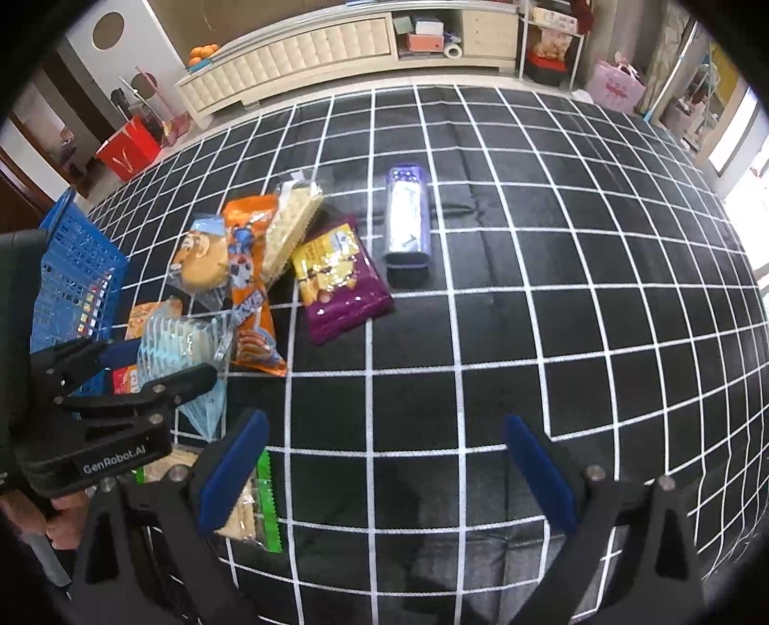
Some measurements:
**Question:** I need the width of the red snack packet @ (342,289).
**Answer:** Approximately 4.9 centimetres.

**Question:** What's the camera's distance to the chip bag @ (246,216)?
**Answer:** Approximately 15.2 centimetres.

